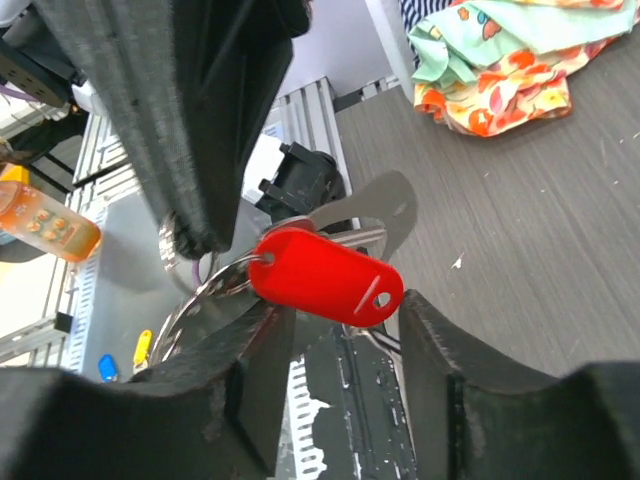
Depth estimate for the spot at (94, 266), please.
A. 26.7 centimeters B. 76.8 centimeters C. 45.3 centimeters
B
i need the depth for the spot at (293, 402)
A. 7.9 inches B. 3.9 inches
B
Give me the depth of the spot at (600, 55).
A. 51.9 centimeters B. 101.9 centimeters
A
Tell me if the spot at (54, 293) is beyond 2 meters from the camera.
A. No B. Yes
A
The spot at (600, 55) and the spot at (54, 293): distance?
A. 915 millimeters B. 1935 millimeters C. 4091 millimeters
A
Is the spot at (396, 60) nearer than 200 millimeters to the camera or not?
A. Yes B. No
B
